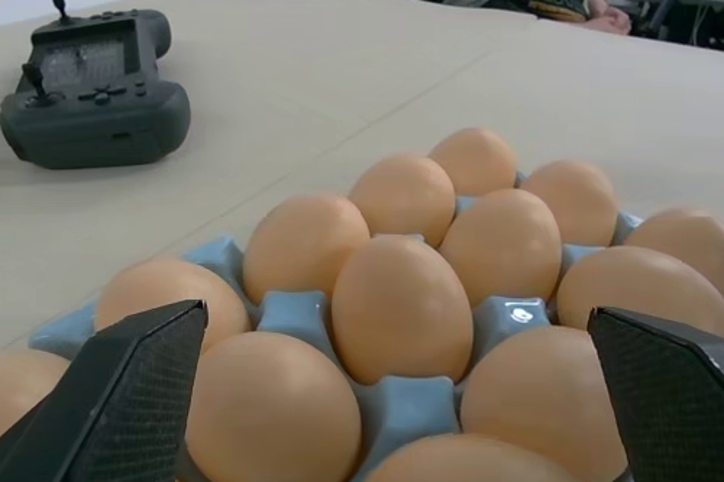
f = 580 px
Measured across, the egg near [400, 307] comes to 0.04 m.
